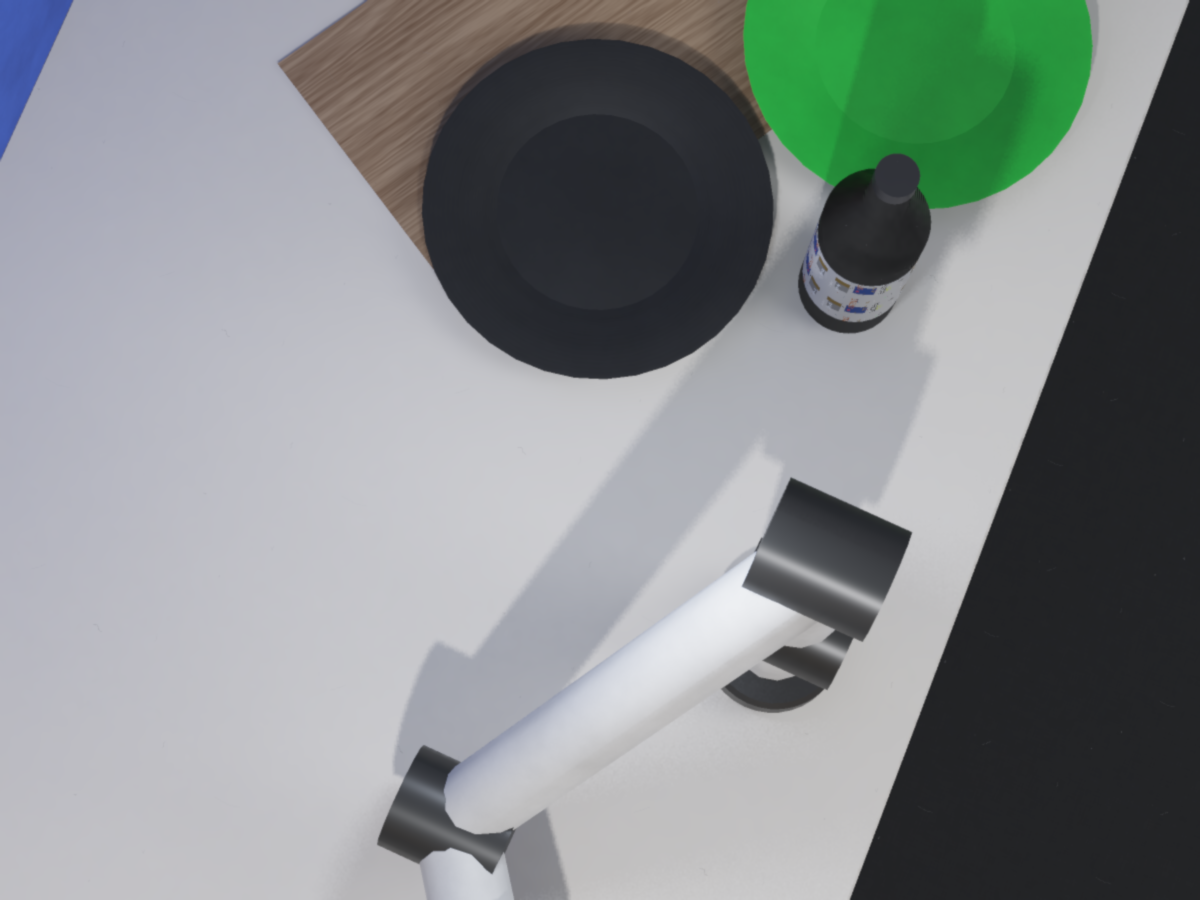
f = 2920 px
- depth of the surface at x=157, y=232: 7.2 feet
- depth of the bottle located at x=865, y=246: 6.6 feet
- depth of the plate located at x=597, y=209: 7.3 feet
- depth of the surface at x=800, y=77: 7.3 feet
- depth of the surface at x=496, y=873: 6.6 feet
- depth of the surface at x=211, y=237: 7.2 feet
